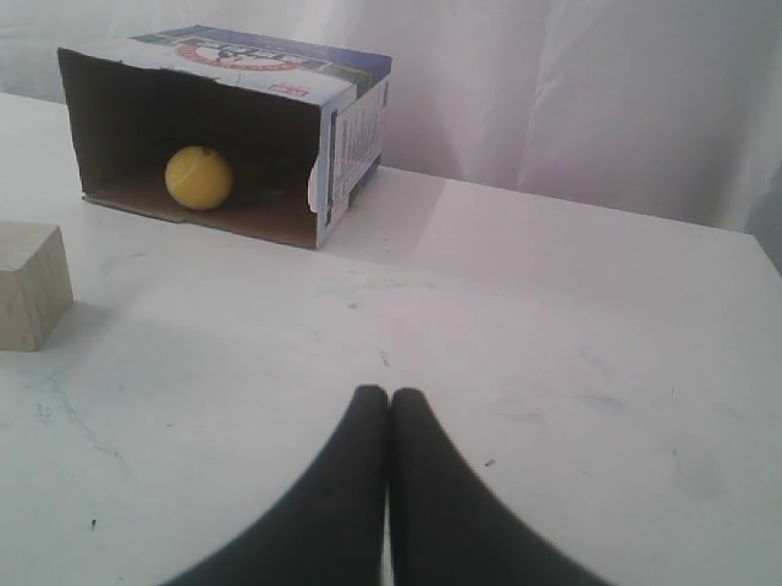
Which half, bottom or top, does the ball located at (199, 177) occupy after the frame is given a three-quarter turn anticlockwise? top
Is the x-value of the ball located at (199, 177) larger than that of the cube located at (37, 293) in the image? yes
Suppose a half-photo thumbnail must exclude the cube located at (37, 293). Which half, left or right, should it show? right
